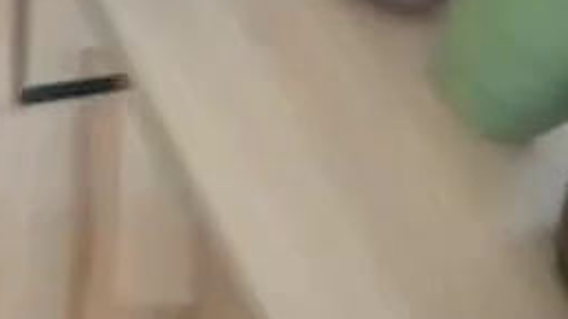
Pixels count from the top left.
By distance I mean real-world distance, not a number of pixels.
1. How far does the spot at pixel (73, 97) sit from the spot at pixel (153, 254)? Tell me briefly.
Straight line: 11.3 centimetres.
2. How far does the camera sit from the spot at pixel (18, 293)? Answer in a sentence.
The spot at pixel (18, 293) sits about 36.1 centimetres away.
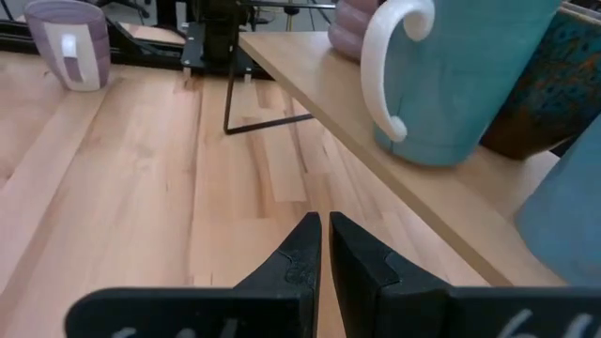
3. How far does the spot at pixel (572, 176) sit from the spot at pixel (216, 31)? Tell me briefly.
Straight line: 51.9 centimetres.
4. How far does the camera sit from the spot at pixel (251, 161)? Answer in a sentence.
The spot at pixel (251, 161) sits about 41.3 centimetres away.
